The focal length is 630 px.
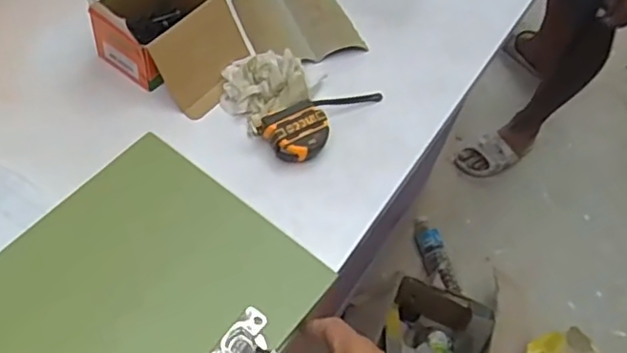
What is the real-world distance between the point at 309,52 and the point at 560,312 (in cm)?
113.3

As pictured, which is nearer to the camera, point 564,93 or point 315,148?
point 315,148

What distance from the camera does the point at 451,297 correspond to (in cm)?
142.0

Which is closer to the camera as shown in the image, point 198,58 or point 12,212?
point 12,212

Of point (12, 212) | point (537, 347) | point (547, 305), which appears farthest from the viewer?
point (547, 305)

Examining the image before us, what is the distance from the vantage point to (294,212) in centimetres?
64.8

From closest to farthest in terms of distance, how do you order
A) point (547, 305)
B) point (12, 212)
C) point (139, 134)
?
1. point (12, 212)
2. point (139, 134)
3. point (547, 305)

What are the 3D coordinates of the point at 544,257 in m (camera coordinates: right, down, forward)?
(0.579, 0.202, 1.676)

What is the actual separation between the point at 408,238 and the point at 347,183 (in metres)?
1.03

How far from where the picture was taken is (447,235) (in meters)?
1.74

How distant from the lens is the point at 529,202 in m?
1.76

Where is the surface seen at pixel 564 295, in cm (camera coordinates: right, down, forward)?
(60.7, 28.7, 162.5)

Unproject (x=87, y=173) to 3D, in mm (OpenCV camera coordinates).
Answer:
(-235, -3, 633)

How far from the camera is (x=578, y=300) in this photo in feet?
5.31

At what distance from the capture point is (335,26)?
795mm

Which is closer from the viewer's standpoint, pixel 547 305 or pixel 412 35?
pixel 412 35

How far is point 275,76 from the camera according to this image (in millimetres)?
688

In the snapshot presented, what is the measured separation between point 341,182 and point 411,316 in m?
0.89

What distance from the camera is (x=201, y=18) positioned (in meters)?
0.72

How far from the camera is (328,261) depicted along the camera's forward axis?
2.048ft

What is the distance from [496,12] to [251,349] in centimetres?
54.7

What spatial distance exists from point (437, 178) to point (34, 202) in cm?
131.6

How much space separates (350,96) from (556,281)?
1.12m
